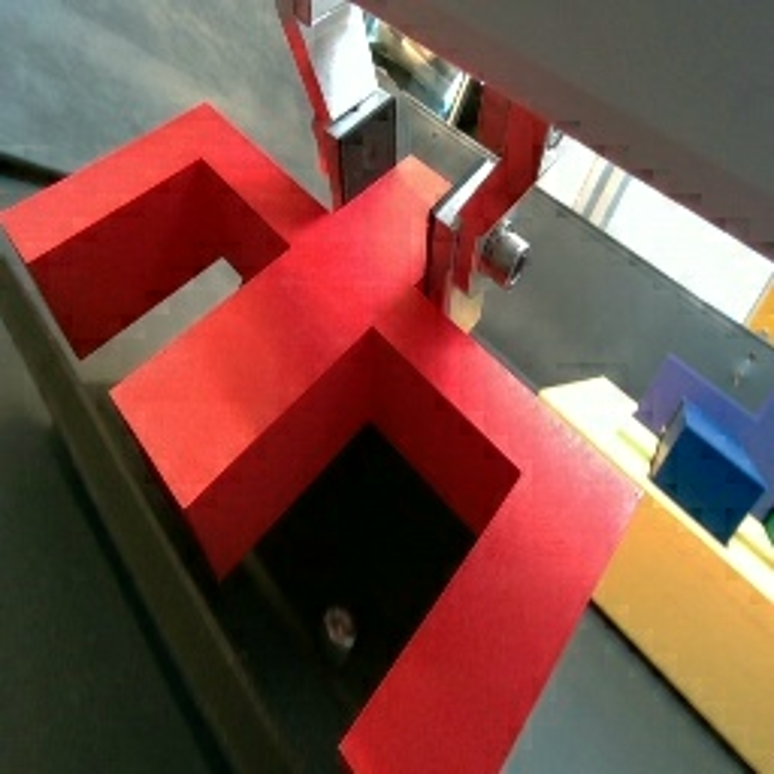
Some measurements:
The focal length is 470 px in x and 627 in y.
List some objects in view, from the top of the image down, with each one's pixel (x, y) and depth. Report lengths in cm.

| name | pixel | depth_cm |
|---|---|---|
| yellow block | [760, 318] | 49.1 |
| purple block | [675, 382] | 34.2 |
| blue block | [696, 461] | 22.2 |
| yellow block | [699, 609] | 21.0 |

